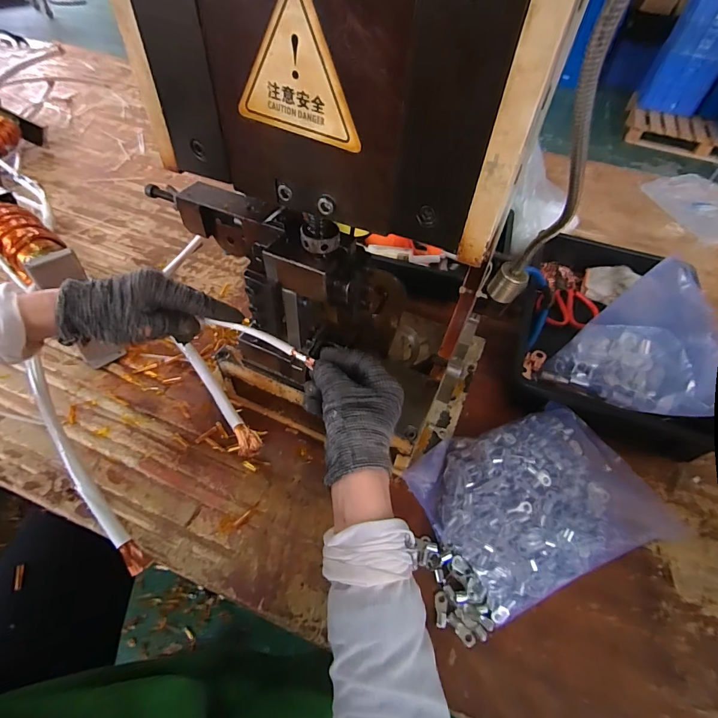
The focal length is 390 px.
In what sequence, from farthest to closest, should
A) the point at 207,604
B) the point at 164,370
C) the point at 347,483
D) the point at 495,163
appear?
the point at 207,604
the point at 164,370
the point at 347,483
the point at 495,163

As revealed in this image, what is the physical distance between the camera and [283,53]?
0.200 m

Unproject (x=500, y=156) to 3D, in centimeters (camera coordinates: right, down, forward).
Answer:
(6.9, -9.8, 18.9)

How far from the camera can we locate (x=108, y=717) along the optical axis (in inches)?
15.66

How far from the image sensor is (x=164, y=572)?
975mm

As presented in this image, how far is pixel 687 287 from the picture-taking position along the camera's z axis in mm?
423

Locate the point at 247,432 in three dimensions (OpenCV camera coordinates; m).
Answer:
(-0.109, 0.072, 0.382)

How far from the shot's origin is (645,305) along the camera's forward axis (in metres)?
0.466

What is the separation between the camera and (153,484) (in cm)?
42.5

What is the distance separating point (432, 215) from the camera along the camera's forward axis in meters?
0.226

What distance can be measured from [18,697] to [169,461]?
0.252 meters

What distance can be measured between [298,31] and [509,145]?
0.383 ft

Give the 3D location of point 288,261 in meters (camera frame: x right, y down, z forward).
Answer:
(-0.053, -0.073, 0.292)

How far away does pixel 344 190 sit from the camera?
23.9 cm

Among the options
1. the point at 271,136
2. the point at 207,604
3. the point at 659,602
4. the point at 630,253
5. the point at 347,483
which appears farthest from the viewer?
the point at 207,604

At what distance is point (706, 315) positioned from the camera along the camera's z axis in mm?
405

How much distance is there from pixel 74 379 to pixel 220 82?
17.42 inches

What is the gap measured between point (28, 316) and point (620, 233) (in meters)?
0.961

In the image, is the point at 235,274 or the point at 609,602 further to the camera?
the point at 235,274

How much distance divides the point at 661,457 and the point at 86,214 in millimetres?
1004

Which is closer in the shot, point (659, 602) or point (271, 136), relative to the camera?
point (271, 136)

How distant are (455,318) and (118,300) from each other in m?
0.330

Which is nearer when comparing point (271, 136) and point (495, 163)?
point (495, 163)
